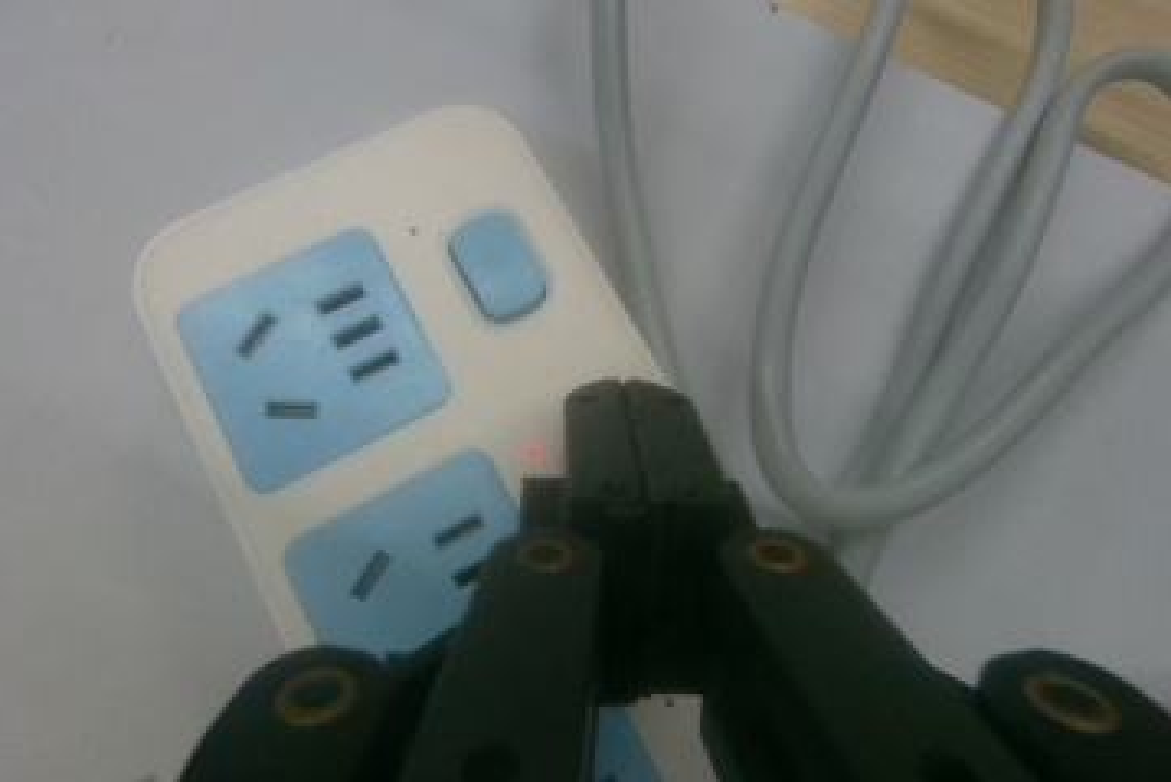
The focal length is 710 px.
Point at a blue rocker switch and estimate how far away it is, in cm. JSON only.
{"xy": [498, 266], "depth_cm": 11.5}
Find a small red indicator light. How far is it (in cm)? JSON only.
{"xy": [534, 446], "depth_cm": 11.0}
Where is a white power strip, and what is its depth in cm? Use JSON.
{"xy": [361, 394], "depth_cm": 11.3}
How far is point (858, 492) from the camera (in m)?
0.121
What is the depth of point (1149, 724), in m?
0.052
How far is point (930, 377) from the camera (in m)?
0.139
